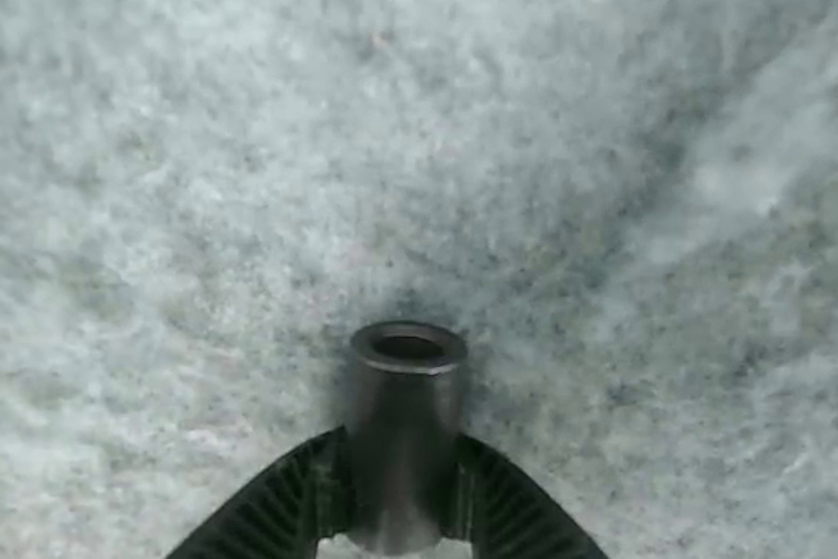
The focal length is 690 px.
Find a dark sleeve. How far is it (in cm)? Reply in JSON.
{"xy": [401, 419], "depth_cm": 10.2}
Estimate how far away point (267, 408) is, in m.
0.119
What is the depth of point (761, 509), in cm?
12.4
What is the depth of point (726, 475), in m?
0.122
